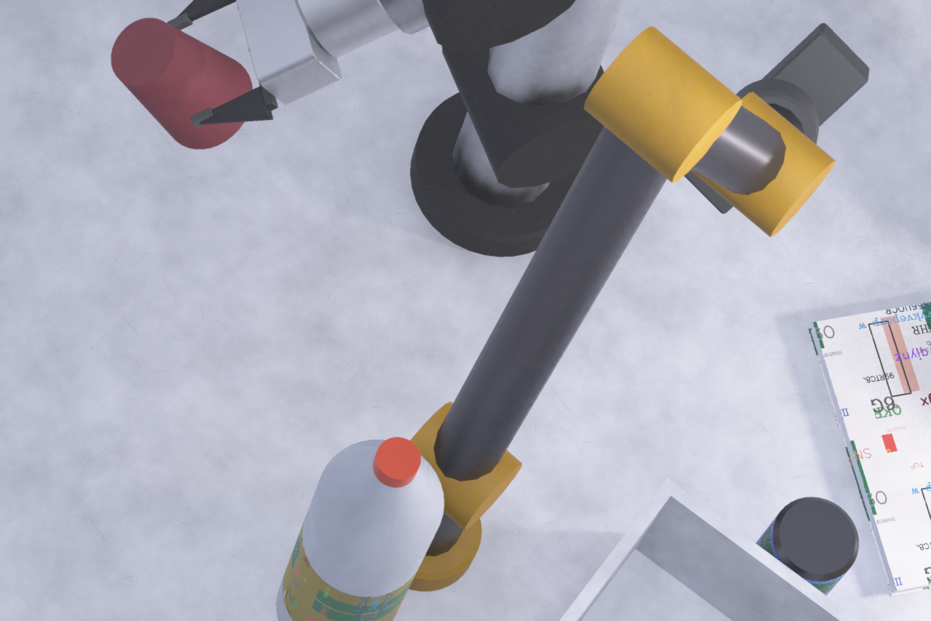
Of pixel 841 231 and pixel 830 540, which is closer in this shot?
pixel 830 540

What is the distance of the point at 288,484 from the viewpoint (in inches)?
93.70

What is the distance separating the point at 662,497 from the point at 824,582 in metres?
0.13

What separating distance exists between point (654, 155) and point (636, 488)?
661mm

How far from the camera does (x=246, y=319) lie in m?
2.43

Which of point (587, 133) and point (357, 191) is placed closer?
point (587, 133)

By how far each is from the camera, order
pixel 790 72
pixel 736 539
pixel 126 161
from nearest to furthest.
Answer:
1. pixel 790 72
2. pixel 736 539
3. pixel 126 161

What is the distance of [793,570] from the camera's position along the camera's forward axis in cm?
229.4

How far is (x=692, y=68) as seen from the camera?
5.932 ft

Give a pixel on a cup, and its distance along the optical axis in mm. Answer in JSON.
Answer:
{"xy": [178, 79], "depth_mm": 2079}

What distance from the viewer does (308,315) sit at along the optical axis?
2.44 metres

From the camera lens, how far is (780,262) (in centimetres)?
253.2

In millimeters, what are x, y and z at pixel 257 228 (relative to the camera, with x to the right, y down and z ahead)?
(-164, -64, 2463)

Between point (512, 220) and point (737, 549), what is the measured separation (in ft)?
1.11

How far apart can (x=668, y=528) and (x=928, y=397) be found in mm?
278

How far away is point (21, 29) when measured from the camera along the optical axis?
249.7cm

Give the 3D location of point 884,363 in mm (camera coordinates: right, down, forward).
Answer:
(334, 42, 2495)

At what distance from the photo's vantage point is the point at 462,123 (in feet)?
8.09
